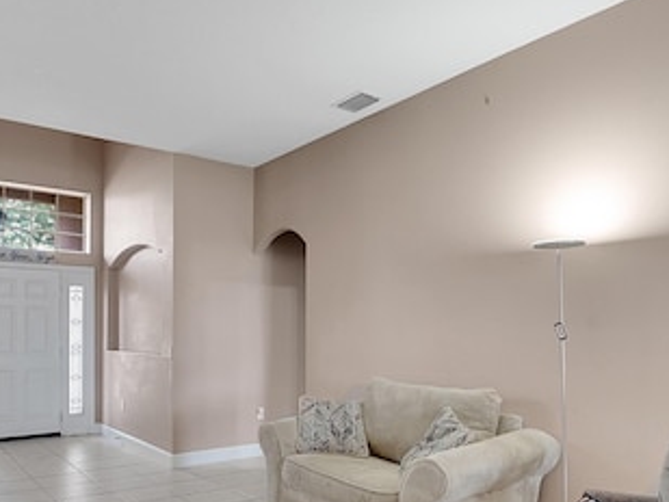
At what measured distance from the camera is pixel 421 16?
3.34 metres

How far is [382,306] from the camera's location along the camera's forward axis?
14.8ft

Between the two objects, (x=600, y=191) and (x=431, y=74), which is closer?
(x=600, y=191)

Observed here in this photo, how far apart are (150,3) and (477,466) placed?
286 centimetres

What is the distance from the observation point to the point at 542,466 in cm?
308

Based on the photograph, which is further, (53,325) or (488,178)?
(53,325)

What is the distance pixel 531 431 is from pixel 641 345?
717 mm

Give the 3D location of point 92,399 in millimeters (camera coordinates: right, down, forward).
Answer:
(-2993, 1835, 6719)

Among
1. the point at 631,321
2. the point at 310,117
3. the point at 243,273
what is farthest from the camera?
the point at 243,273

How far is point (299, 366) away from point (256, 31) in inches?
143

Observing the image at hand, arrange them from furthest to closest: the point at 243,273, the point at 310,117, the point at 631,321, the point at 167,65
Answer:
1. the point at 243,273
2. the point at 310,117
3. the point at 167,65
4. the point at 631,321

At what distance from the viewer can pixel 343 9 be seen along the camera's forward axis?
324 centimetres

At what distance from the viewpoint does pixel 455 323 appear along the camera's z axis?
394 cm

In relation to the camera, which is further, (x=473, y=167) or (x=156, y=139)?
(x=156, y=139)

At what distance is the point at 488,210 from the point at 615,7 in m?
1.23

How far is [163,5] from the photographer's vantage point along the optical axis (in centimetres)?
313

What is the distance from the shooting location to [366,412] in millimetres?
3903

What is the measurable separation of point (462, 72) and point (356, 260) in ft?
5.18

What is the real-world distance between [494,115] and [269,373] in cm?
338

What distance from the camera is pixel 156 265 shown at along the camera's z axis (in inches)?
229

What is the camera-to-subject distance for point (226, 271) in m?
5.76

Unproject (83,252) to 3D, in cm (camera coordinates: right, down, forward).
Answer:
(-313, 4, 702)

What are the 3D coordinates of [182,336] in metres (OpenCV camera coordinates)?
(-1.47, 0.84, 5.38)
